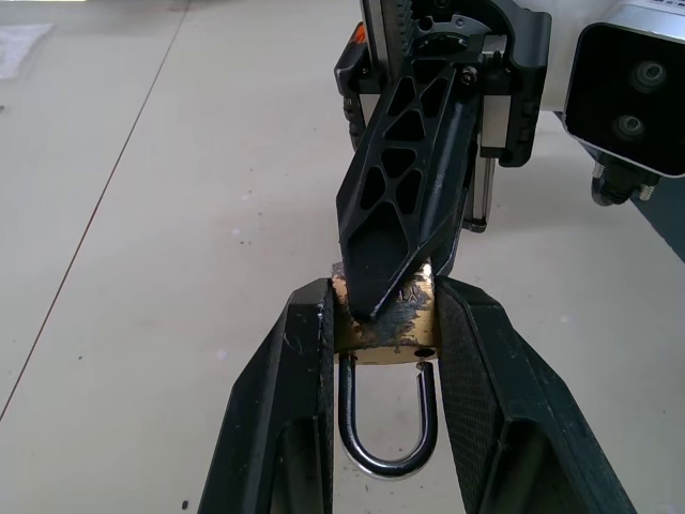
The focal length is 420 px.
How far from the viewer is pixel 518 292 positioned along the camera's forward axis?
9.53 inches

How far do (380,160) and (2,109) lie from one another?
42.4cm

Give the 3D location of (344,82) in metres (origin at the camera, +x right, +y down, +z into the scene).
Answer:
(0.000, -0.052, 0.125)

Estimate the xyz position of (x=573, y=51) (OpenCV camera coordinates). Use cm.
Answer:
(6.9, -6.2, 12.4)

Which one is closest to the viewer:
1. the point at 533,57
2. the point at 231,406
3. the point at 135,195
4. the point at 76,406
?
the point at 231,406

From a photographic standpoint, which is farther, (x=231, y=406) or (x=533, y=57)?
(x=533, y=57)

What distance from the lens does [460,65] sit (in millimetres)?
111

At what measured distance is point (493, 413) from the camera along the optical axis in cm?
6.0

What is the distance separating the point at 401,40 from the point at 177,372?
0.18 metres

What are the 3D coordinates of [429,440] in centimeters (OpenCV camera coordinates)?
(1.7, 3.5, 8.0)

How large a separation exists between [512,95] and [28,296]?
0.27m

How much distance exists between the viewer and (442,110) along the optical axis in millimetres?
107

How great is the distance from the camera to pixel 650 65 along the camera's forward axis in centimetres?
11.1

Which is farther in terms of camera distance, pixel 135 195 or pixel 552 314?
pixel 135 195

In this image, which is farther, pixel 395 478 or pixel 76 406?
pixel 76 406

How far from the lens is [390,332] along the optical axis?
0.09 m

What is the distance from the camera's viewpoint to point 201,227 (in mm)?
278

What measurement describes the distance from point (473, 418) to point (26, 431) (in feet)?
0.70

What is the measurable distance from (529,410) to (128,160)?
34.4cm

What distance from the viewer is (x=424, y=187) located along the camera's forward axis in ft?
0.32

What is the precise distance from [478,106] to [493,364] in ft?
0.26

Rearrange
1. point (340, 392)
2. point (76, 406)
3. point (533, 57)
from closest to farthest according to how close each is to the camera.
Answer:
1. point (340, 392)
2. point (533, 57)
3. point (76, 406)

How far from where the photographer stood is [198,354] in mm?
217
